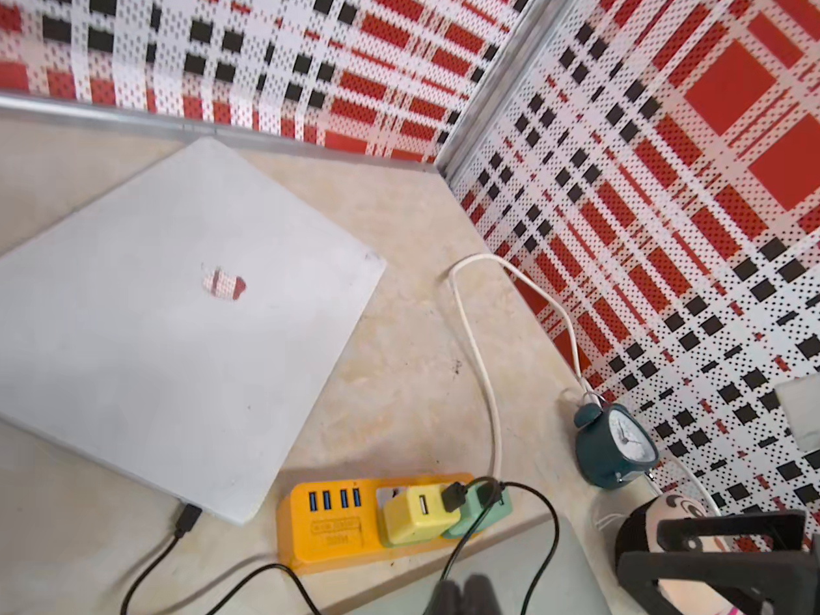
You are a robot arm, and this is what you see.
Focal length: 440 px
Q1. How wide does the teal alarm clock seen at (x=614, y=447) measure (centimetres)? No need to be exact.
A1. 9

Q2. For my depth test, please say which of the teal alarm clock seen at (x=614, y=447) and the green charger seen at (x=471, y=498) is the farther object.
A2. teal alarm clock

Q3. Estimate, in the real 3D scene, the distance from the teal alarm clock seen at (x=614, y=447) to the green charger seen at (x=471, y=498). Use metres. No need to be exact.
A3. 0.25

